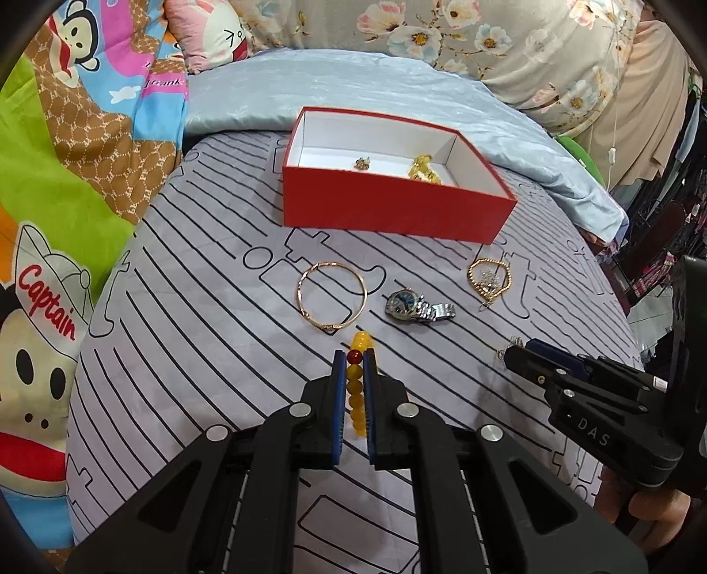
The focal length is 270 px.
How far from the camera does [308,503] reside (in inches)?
4.84

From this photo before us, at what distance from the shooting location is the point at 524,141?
0.528 metres

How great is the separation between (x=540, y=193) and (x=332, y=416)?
0.552 m

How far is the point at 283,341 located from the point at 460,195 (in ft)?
0.634

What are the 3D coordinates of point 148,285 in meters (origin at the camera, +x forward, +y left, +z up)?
(0.183, 0.174, 0.001)

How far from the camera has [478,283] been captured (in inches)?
9.57

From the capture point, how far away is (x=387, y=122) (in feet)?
1.067

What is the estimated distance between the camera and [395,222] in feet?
0.823

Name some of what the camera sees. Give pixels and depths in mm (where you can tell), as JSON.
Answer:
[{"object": "open red box", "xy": [389, 208], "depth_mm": 235}, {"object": "thin rose-gold bangle", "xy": [332, 297]}, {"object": "yellow bead bracelet", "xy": [356, 389]}, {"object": "steel wristwatch", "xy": [418, 306], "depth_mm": 199}, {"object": "cartoon monkey blanket", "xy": [66, 177]}, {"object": "pale blue quilt", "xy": [354, 88], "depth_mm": 479}]

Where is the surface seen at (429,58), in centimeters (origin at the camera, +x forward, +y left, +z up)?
(82.5, -32.5, 97.7)

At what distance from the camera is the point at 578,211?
459mm

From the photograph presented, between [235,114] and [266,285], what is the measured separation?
0.315 metres

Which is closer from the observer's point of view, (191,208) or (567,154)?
(191,208)

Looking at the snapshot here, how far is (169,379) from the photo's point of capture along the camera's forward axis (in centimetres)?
14.8

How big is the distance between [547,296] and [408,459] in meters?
0.281

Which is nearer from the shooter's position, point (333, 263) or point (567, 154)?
point (333, 263)

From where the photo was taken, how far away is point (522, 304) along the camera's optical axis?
23.9 centimetres

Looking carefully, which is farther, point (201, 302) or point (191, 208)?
point (191, 208)
